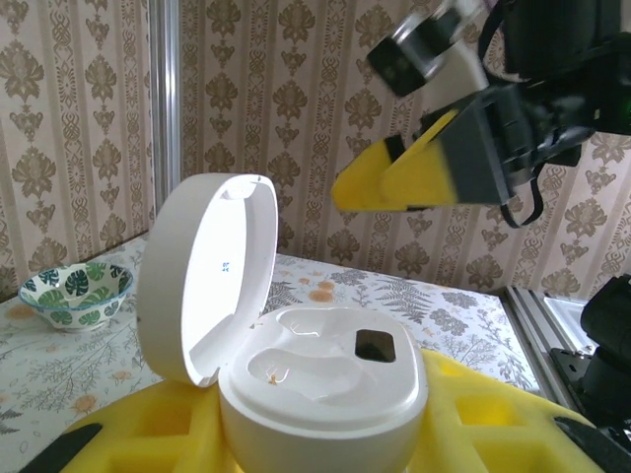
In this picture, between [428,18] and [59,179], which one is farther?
[59,179]

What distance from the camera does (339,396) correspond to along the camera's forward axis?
0.064 m

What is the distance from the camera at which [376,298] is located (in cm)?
64.4

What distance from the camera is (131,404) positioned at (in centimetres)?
6.6

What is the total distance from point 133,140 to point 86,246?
218 mm

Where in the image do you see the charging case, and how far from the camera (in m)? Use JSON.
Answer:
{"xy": [325, 384], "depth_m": 0.067}

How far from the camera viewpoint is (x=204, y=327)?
79 mm

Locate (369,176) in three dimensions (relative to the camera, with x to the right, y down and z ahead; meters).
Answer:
(0.037, -0.044, 0.281)

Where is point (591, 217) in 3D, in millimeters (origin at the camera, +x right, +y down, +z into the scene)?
(484, -35, 675)

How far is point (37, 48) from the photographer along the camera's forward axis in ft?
1.697

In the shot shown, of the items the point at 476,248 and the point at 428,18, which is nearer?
the point at 428,18

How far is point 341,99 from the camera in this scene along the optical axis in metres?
0.709

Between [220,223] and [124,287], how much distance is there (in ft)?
1.605

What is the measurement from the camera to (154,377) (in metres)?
0.416

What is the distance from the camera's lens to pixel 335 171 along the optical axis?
0.753 m

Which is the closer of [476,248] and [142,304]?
[142,304]

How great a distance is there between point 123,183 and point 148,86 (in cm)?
19.6

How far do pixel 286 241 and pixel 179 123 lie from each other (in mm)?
330
